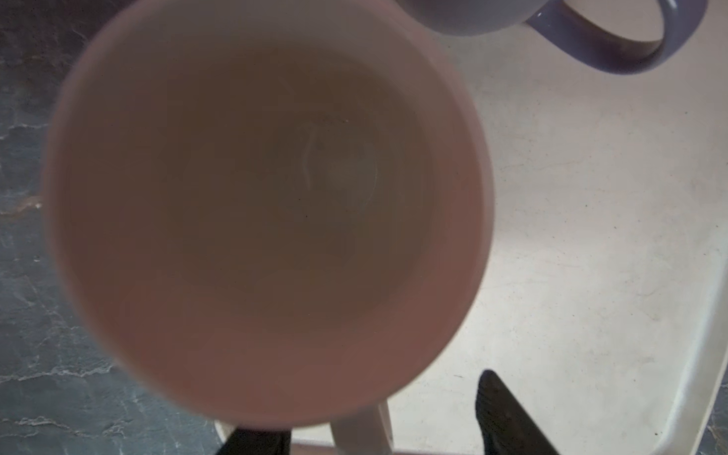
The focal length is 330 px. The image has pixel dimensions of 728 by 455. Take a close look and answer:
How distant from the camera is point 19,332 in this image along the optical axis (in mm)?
180

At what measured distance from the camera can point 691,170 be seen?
0.165m

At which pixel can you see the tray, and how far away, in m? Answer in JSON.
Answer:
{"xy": [608, 223], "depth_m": 0.171}

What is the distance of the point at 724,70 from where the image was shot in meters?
0.154

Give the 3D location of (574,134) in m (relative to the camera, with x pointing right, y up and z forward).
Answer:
(0.107, 0.045, 0.160)

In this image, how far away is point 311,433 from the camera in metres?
0.195

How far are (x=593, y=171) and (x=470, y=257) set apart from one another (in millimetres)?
141

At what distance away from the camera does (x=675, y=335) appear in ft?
0.612

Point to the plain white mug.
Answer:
(268, 193)

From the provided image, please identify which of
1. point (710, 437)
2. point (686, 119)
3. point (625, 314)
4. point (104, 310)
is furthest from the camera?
point (710, 437)

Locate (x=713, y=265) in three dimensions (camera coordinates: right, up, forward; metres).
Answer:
(0.197, -0.020, 0.178)

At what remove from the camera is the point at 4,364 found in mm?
184

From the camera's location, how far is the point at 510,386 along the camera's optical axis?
0.191 m

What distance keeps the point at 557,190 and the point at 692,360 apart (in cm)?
13.2

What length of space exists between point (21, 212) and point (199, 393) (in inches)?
6.43

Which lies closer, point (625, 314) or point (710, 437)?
point (625, 314)

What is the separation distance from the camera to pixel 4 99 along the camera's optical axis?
15.5 cm

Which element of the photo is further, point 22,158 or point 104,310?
point 22,158

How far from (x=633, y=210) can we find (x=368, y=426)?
174 mm
